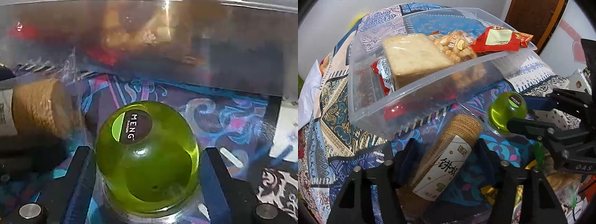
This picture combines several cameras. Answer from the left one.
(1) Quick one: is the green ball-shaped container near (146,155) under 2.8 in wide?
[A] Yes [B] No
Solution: A
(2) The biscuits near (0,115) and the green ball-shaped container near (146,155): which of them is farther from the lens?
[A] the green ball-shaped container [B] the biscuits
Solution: B
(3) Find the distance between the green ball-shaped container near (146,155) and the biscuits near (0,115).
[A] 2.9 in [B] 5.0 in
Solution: A
